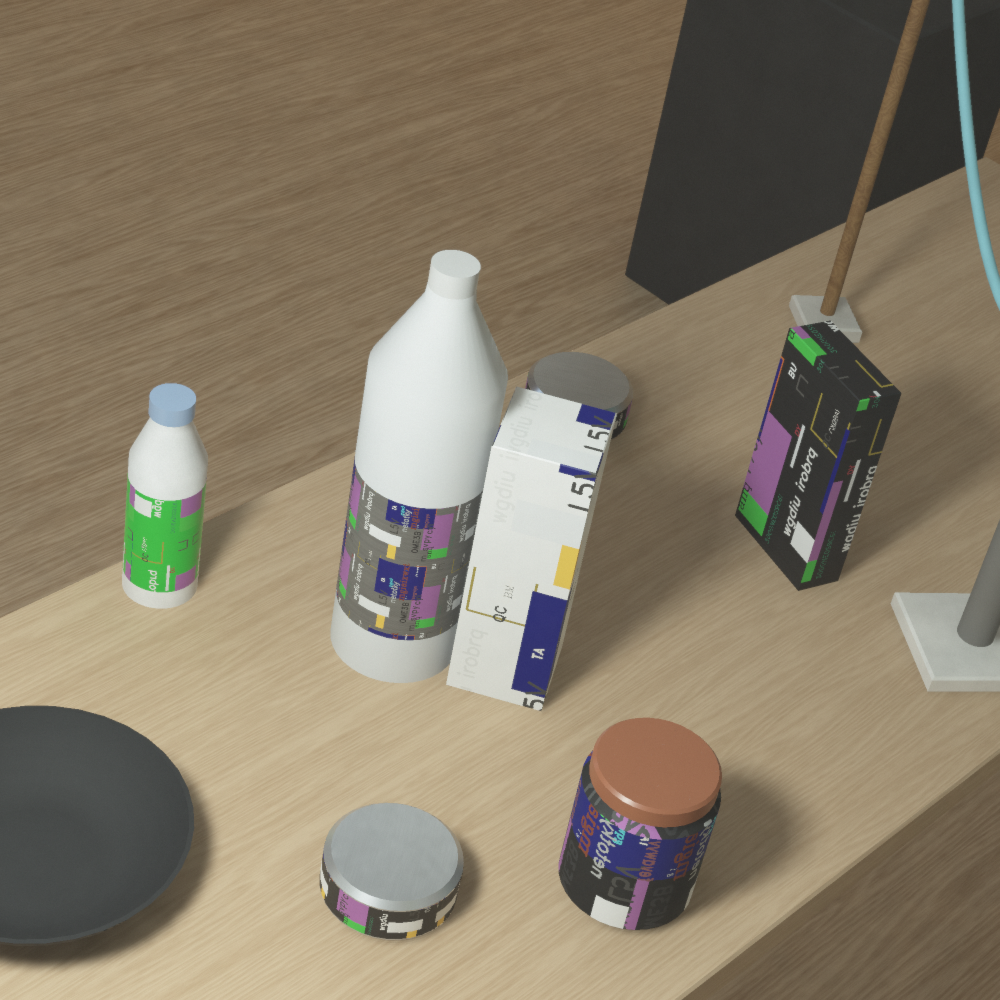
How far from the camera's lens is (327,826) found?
1.344 m

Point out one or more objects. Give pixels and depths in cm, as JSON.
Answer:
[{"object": "box", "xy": [816, 453], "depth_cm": 153.6}, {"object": "bottle", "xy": [165, 502], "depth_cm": 141.3}]

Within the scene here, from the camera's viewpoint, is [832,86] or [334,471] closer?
[334,471]

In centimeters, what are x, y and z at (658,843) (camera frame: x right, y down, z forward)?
(9.3, 20.2, 126.0)

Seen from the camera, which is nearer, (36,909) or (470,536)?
(36,909)

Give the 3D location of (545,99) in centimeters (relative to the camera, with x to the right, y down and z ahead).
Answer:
(7.6, -67.2, 359.8)

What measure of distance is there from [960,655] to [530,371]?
405 millimetres

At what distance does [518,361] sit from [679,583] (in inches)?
57.16

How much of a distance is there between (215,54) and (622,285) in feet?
2.787

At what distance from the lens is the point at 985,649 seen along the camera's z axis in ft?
5.083

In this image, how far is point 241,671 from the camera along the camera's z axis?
4.718 feet

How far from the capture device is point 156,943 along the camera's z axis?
49.41 inches

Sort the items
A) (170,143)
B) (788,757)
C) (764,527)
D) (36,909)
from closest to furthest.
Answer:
(36,909) < (788,757) < (764,527) < (170,143)

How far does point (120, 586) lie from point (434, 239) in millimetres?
1793

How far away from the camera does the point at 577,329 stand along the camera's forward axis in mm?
3086

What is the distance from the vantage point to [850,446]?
1507 millimetres

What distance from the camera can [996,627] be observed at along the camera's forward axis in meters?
1.542

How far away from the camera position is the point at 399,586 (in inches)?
55.00
